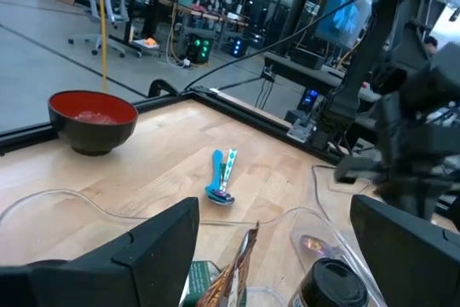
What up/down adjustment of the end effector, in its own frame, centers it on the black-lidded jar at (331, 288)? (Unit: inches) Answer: Go 3.9 in down.
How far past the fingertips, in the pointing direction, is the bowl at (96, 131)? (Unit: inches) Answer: It's 9.8 in.
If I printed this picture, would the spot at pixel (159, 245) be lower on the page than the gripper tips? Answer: Yes.
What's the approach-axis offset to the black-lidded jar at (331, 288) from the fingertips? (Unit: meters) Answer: 0.054 m.
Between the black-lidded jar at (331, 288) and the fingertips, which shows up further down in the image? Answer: The black-lidded jar at (331, 288) is further down in the image.
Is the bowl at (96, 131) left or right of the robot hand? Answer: left
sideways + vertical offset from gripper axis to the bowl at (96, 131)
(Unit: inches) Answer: It's 8.2 in left and 1.4 in down.
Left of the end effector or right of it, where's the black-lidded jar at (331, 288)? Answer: Easy: right.
